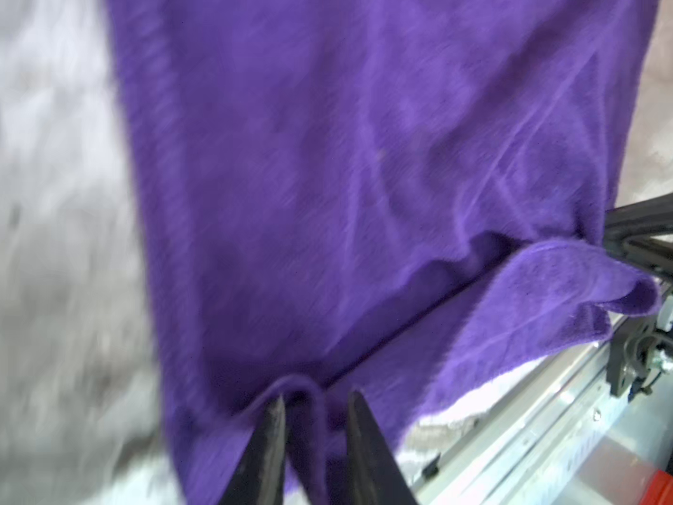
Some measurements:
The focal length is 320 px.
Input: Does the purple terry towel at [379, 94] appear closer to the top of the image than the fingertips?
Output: Yes.
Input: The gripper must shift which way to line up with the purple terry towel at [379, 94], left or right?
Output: right
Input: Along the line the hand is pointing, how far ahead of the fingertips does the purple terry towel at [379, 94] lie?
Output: 0.042 m or so.
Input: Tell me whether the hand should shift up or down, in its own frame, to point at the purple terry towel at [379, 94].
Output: It's up in the gripper's frame.
